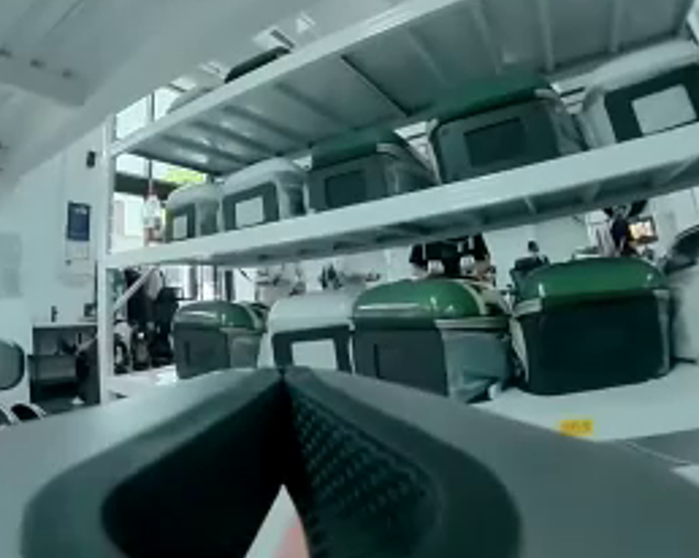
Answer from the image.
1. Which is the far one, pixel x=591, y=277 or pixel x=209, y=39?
Pixel x=209, y=39 is the more distant one.
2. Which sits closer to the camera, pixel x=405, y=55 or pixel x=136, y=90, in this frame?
I'd say pixel x=405, y=55.
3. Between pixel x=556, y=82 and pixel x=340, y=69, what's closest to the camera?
pixel x=340, y=69
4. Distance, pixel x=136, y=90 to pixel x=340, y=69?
Estimated: 72.0 inches.
